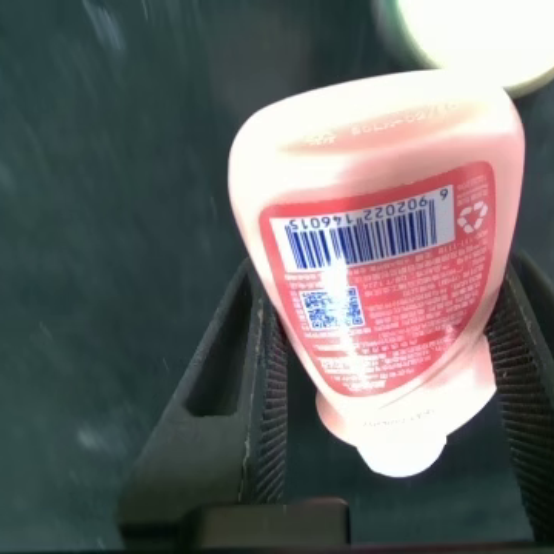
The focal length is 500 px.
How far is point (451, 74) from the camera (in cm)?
8.7
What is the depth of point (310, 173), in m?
0.077
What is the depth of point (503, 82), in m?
0.141
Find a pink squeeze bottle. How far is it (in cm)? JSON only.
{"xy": [377, 160], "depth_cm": 7.5}
